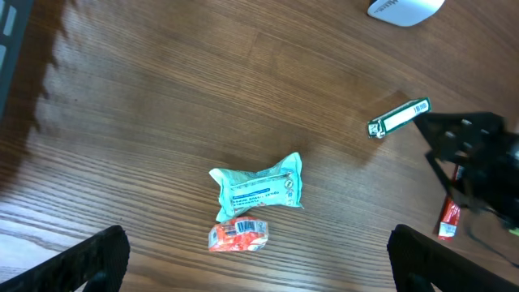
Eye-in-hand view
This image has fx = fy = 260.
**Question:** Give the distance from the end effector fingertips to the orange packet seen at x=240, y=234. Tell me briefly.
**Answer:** About 24.8 centimetres straight-line.

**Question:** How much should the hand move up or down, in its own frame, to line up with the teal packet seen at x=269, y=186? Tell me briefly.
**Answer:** You'd move 12.2 centimetres down.

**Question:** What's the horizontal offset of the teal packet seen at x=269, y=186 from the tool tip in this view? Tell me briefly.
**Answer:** Maybe 1.2 centimetres right.

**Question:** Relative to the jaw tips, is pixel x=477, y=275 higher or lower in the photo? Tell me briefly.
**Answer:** In the photo, pixel x=477, y=275 appears lower than the jaw tips.

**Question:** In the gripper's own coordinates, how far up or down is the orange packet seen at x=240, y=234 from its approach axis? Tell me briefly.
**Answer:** Go 17.2 centimetres down.

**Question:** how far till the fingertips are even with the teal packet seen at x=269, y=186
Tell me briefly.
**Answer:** Approx. 20.8 centimetres.

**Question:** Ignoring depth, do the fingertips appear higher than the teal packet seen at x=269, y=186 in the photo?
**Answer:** No.

